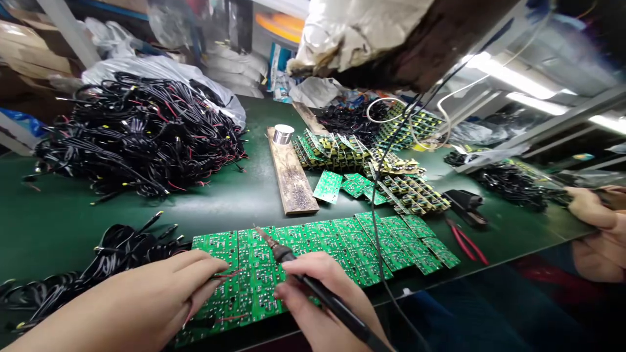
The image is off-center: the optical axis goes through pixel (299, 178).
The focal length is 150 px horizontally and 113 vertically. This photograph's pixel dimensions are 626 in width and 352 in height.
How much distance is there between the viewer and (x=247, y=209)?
0.337 m

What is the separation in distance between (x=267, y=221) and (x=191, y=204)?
16.1 cm

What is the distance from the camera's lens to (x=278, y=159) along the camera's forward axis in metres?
0.471

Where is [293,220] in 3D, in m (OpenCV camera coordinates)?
(-0.014, 0.127, 0.354)

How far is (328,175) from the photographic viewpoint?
46.7 cm

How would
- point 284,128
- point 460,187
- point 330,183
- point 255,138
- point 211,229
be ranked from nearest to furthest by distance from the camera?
point 211,229 → point 330,183 → point 284,128 → point 255,138 → point 460,187

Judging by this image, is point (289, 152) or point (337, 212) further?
point (289, 152)

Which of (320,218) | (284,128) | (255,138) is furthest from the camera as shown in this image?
(255,138)

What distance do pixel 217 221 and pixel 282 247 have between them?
0.177 meters

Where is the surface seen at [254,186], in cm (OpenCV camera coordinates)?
(-11.5, 2.5, 39.2)

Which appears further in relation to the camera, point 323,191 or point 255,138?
point 255,138

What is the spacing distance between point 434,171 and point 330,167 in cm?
66.2

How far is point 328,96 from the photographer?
7.199ft

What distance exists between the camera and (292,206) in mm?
347

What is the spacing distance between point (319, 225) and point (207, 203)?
9.56 inches

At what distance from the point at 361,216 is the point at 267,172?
290mm

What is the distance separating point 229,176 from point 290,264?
32.1cm

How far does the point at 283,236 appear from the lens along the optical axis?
0.941ft

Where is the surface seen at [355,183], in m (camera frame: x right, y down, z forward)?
(0.163, 0.017, 0.446)

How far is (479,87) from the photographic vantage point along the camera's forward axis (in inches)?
27.76

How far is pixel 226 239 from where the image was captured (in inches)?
10.17

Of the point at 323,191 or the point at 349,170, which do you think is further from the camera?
the point at 349,170

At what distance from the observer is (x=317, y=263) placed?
15.3 cm
